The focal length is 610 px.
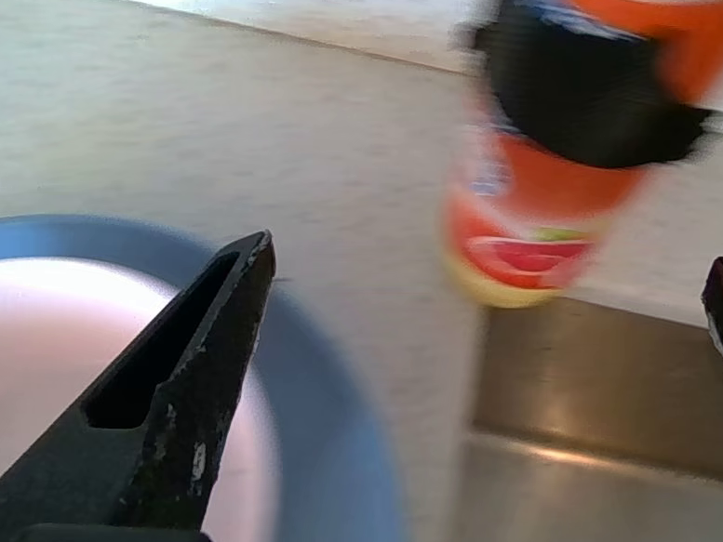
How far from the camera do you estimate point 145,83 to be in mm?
254

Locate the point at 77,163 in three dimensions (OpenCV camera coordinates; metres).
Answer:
(-0.103, -0.039, 0.236)

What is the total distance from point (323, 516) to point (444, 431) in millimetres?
49

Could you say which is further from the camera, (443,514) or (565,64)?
(443,514)

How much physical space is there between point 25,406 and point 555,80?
0.498 feet

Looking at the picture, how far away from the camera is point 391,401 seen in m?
0.20

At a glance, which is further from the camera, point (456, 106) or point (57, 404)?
point (456, 106)

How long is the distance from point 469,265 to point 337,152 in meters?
0.08

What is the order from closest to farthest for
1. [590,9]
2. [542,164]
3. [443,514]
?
1. [590,9]
2. [542,164]
3. [443,514]

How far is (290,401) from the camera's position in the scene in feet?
0.59

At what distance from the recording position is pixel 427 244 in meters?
0.22

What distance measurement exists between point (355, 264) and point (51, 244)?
0.09m

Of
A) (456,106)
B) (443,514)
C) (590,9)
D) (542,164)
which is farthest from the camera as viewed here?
(456,106)

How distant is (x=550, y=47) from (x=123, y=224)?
135mm

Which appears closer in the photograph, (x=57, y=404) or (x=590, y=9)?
(x=590, y=9)

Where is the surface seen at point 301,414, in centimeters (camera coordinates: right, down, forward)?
(-1.7, 4.2, 17.9)

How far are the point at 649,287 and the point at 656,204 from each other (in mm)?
39

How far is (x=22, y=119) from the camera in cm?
24.2

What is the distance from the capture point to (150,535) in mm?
62

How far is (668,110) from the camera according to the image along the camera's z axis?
11.8 centimetres

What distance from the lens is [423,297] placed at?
215mm

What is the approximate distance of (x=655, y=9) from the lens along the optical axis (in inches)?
3.95

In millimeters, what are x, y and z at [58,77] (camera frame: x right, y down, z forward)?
(-117, -75, 253)
